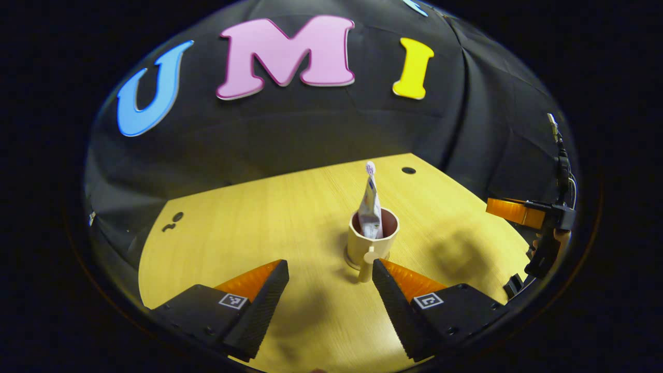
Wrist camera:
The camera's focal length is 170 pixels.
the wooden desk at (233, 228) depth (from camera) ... 338 mm.
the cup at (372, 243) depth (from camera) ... 187 mm.
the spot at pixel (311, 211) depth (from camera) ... 385 mm.
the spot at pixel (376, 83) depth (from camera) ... 371 mm.
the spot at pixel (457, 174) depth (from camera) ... 623 mm.
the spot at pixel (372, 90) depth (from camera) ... 386 mm.
